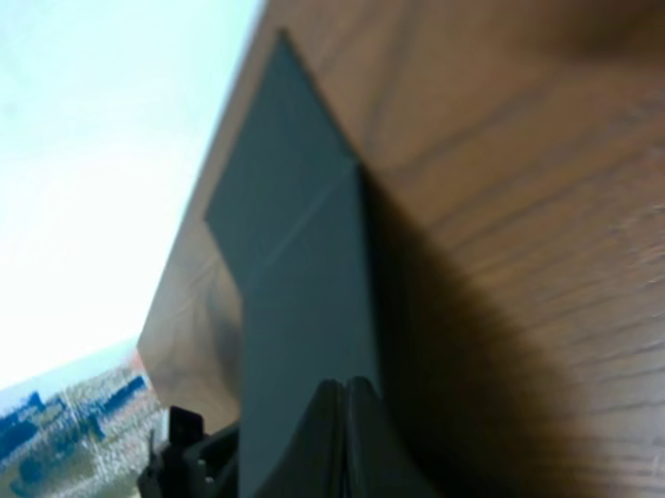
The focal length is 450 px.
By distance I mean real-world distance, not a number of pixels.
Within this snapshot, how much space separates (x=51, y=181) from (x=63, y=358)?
866 mm

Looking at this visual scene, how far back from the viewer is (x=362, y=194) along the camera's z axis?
7.85 inches

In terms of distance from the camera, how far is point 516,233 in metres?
0.148

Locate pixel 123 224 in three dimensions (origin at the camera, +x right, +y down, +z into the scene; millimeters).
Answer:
(-205, -24, 443)

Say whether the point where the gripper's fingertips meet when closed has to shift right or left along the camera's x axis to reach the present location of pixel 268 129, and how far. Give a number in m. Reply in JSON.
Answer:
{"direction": "left", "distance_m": 0.037}

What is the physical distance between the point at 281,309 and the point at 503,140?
6.60 inches

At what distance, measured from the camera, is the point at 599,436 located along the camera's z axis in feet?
0.481

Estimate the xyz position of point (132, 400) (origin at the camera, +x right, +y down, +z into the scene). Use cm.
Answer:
(-49.8, 37.7, 112.0)

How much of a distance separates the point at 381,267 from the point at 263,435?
13.3 cm

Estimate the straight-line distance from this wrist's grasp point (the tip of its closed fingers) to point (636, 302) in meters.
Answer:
0.092

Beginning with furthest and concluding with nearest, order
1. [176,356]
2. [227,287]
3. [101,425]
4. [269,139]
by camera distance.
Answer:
[101,425]
[176,356]
[227,287]
[269,139]

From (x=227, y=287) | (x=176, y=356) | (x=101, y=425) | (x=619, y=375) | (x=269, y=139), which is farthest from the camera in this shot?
(x=101, y=425)

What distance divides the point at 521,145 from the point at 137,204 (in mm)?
364

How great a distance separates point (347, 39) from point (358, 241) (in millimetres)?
83

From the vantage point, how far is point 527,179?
13.9cm

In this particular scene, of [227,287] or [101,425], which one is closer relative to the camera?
[227,287]

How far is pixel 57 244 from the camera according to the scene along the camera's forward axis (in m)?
0.428

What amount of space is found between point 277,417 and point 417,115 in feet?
0.588

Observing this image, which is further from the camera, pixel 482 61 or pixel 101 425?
pixel 101 425

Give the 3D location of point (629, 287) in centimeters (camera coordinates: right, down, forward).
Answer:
(8.4, 1.1, 12.4)

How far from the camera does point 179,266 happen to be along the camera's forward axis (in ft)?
1.548

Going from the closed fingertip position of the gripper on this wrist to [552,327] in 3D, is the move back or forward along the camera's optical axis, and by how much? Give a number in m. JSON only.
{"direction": "forward", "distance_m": 0.053}

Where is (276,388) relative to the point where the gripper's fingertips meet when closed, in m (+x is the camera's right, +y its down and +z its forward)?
(-0.033, 0.046, 0.166)

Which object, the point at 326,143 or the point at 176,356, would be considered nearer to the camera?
the point at 326,143

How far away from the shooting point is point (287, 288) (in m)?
0.262

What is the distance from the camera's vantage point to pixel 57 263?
1.564 ft

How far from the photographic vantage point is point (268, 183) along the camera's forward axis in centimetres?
26.8
